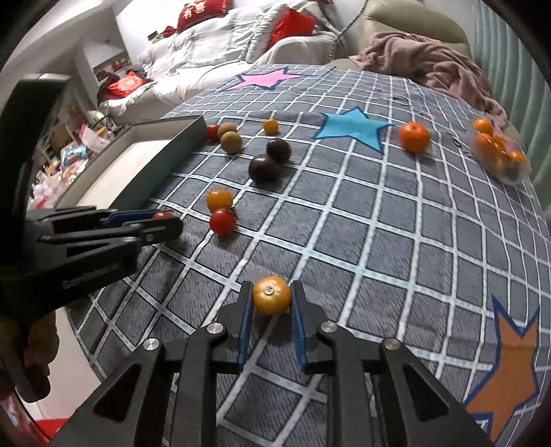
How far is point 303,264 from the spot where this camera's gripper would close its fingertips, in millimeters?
31

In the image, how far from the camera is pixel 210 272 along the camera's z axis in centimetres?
15.2

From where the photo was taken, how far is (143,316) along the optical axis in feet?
0.450

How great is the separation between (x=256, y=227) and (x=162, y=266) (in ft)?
0.282

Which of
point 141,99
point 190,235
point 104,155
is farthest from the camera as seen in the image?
point 141,99

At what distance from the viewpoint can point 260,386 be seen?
0.102 meters

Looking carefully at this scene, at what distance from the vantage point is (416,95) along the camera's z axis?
11.55 inches

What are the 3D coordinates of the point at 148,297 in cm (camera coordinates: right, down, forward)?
(-9.9, 5.0, 14.7)

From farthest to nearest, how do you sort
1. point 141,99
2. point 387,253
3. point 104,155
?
point 141,99 → point 104,155 → point 387,253

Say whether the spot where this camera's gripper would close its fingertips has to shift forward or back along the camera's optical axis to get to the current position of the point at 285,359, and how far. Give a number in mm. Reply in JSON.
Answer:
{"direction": "back", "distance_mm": 19}

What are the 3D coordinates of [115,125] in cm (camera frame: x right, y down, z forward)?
(-199.5, -141.7, 192.4)

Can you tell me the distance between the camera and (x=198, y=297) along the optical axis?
0.465 feet

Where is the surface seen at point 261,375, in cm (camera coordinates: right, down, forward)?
(-0.5, 8.4, 10.6)

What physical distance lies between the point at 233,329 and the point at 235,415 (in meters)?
0.070

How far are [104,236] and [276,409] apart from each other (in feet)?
0.451

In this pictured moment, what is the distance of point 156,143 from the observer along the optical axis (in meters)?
0.294

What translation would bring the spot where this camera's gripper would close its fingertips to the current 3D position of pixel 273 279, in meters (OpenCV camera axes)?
(0.001, -0.012, -0.013)

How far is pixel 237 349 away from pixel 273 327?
5.5 centimetres

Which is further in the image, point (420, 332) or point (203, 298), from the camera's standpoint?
point (203, 298)

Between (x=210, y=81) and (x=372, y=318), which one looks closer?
(x=372, y=318)

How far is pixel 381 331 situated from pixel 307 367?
0.230 feet

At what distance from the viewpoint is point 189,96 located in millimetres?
1147

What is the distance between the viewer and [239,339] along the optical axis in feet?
0.249

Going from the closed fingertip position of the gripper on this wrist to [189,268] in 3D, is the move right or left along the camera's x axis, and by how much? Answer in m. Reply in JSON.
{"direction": "left", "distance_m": 0.063}

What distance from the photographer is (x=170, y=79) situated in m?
1.245

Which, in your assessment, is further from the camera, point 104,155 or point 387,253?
point 104,155

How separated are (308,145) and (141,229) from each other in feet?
0.613
